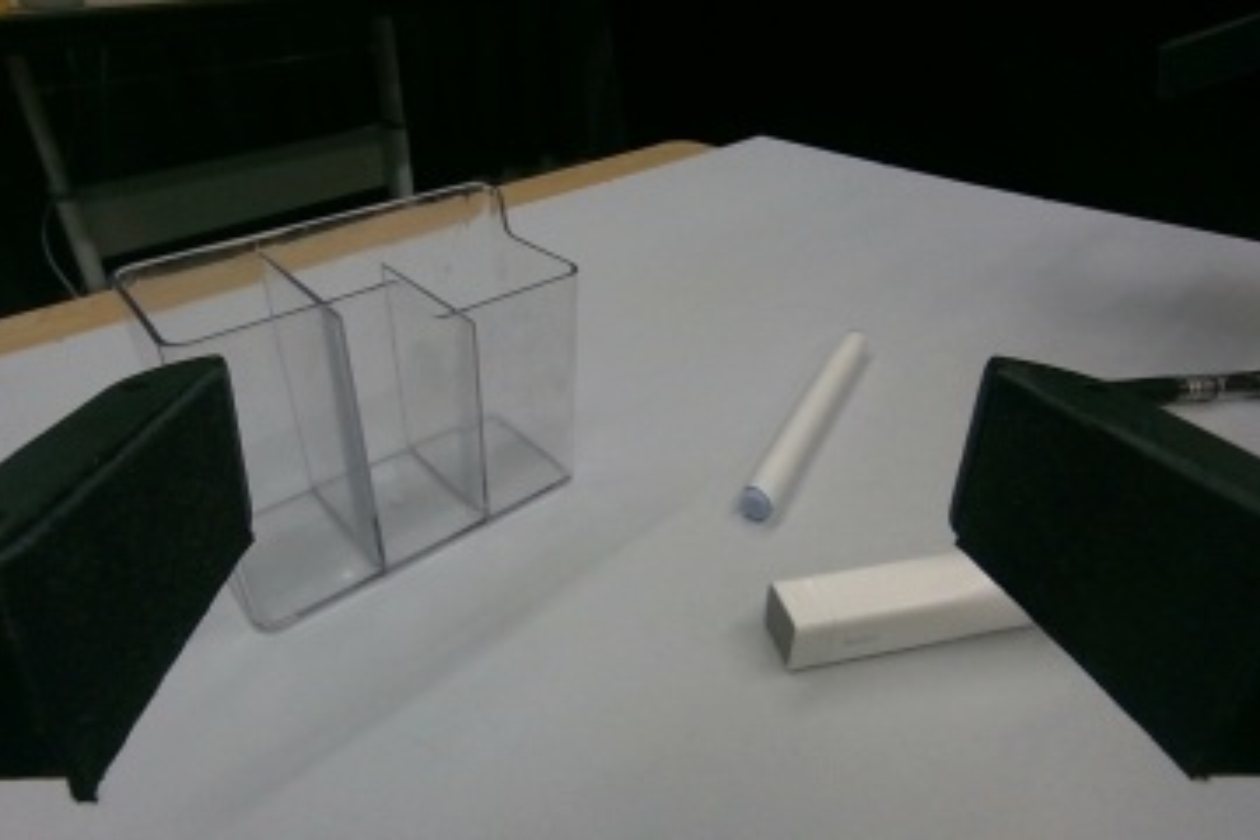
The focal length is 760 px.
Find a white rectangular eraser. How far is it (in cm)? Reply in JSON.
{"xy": [918, 603], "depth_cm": 21.6}
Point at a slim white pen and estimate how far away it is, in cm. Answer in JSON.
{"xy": [789, 449], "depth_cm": 29.3}
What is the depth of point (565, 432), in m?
0.28
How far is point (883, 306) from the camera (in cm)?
41.6
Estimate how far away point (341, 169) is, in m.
1.88
